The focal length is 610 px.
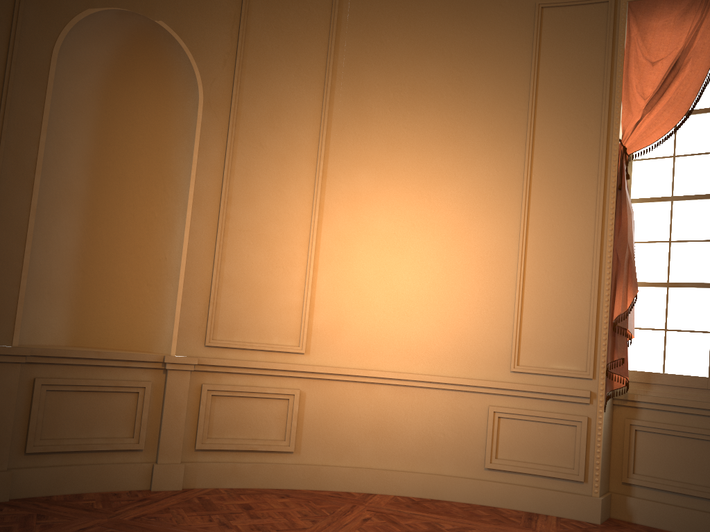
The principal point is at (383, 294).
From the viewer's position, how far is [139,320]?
4394 millimetres

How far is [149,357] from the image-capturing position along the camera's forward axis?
406 centimetres

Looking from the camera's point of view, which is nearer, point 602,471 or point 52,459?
point 52,459

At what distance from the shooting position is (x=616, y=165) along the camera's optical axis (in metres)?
4.39

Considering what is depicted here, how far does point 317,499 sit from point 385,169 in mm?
2445

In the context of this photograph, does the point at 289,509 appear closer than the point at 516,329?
Yes

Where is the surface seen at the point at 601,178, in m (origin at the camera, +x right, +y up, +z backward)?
(1.56, 0.83, -4.40)

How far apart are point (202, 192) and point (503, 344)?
7.91 feet

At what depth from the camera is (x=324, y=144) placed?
15.1 ft

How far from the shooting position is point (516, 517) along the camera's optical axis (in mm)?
4144

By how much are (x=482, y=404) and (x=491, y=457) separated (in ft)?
1.24

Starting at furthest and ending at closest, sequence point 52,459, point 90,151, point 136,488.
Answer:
point 90,151 > point 136,488 > point 52,459

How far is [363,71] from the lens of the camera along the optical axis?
15.5 ft

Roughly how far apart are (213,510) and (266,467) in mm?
666

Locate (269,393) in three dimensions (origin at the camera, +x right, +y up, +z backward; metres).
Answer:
(-0.82, -0.71, -4.40)

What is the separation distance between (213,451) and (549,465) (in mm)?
2354

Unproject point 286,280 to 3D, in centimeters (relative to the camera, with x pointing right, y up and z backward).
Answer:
(-71, 10, -449)

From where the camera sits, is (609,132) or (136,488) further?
(609,132)

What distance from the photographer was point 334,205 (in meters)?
4.61

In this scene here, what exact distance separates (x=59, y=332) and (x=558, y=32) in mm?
4195

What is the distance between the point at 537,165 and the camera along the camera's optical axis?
4.58 m

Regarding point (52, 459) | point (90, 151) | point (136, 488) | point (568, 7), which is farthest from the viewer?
point (568, 7)

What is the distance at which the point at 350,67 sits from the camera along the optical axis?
470cm
